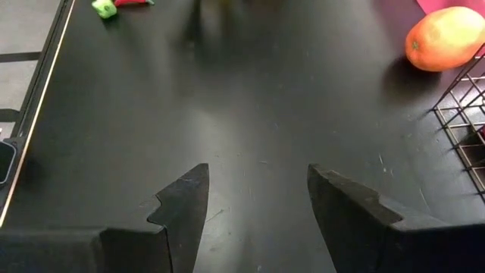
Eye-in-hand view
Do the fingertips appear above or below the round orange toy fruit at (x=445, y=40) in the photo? Below.
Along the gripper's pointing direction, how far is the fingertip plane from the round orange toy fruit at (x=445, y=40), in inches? Around 7.6 in.
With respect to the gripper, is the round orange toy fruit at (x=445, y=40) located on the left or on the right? Right.
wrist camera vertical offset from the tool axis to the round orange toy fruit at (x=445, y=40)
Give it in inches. 2.3 in up.
